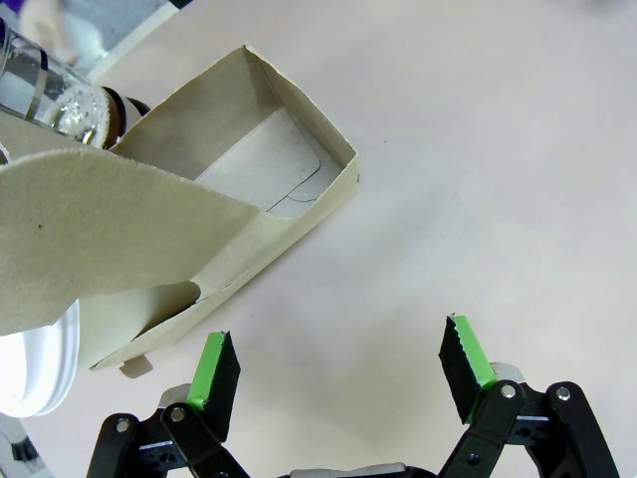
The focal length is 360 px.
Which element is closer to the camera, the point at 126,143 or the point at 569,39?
the point at 126,143

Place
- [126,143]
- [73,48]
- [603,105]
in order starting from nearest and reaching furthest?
[126,143], [603,105], [73,48]

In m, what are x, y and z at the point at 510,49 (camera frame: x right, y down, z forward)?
(0.151, -0.153, 0.227)

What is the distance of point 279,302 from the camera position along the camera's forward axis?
0.799 feet

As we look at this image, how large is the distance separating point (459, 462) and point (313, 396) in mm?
187

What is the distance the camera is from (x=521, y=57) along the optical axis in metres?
0.225

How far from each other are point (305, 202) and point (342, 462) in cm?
19.0

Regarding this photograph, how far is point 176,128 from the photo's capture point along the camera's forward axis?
195 mm

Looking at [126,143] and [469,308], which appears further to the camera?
[469,308]

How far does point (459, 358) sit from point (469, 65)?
0.221 m

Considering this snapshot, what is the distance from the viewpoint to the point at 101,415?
26.2cm

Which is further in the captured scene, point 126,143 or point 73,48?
point 73,48

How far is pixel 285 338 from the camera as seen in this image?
9.52 inches

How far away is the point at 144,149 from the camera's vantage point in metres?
0.193

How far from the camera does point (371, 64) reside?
0.794 feet

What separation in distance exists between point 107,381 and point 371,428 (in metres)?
0.223

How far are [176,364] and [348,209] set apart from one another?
0.174m

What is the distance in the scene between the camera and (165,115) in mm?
178

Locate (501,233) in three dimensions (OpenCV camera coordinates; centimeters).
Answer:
(12.4, -0.7, 22.4)

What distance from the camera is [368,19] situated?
0.800 ft

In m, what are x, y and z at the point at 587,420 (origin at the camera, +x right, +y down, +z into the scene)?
(0.070, 0.046, 0.066)

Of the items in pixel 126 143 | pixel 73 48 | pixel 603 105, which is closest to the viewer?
pixel 126 143

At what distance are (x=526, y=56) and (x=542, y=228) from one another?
13.8 centimetres
